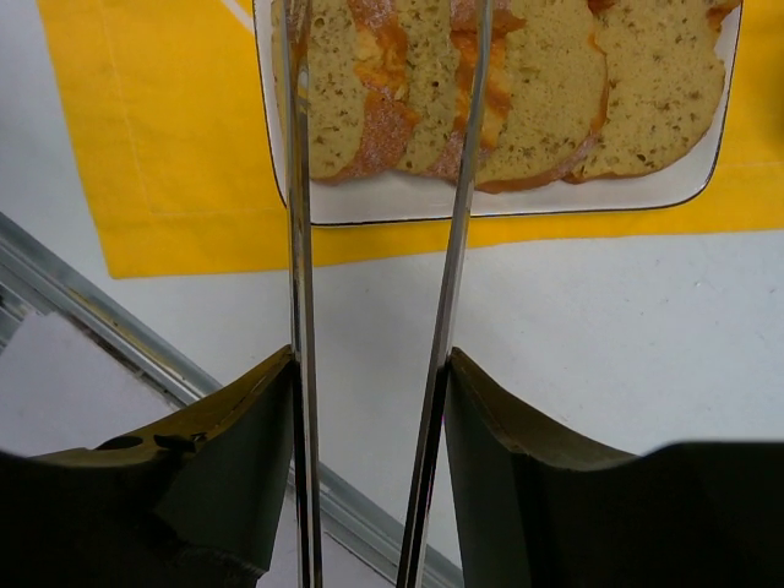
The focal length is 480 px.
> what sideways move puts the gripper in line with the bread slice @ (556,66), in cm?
right: 8.4 cm
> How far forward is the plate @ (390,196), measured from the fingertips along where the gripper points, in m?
~0.152 m
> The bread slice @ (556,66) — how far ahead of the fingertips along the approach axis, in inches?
~5.9 in
